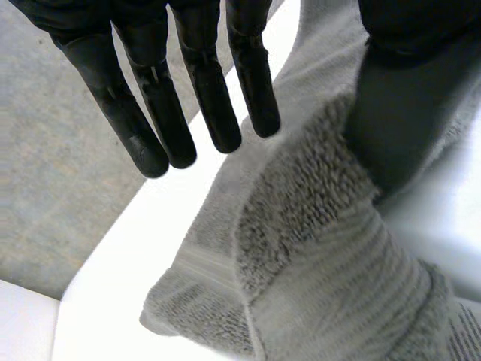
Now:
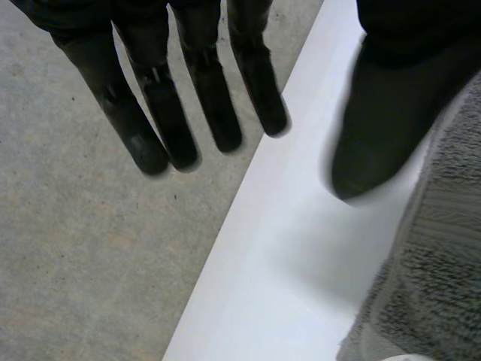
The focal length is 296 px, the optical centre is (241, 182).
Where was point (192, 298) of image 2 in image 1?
[116, 223]
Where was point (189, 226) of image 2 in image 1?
[124, 168]
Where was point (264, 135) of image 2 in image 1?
[200, 111]
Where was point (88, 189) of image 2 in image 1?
[43, 122]
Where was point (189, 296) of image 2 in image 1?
[114, 221]
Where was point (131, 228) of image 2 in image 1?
[75, 160]
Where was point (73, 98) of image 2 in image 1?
[40, 41]
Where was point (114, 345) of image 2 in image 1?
[47, 246]
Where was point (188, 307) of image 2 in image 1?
[111, 229]
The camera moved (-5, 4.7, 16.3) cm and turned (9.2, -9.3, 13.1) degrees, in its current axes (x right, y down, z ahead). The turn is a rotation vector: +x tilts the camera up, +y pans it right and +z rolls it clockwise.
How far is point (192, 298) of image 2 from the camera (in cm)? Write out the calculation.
In image 1: (116, 223)
Lens distortion: small
Without the rotation = (116, 223) rotated by (-9.2, 9.3, -13.1) degrees = (183, 291)
Disparity in x = 183 - 192 = -9 px, too small to triangulate
Estimated depth ≈ 51.0 cm
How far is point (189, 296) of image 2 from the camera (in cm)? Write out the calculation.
In image 1: (114, 221)
Lens distortion: small
Without the rotation = (114, 221) rotated by (-9.2, 9.3, -13.1) degrees = (181, 290)
Disparity in x = 181 - 189 = -8 px, too small to triangulate
Estimated depth ≈ 52.5 cm
